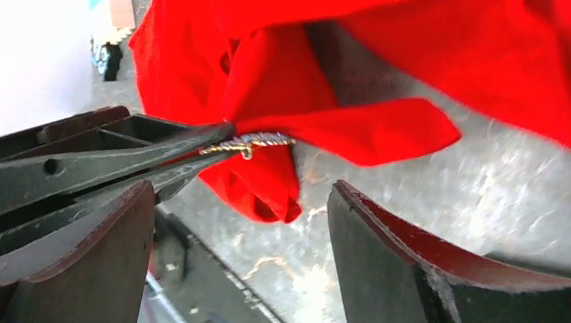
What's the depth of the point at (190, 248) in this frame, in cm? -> 47 centimeters
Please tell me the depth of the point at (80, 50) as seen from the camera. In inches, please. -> 27 inches
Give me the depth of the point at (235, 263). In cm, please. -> 41 centimeters
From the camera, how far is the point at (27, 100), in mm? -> 661 millimeters
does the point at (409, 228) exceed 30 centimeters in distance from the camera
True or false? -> false
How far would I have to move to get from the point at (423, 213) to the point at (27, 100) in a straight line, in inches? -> 26 inches
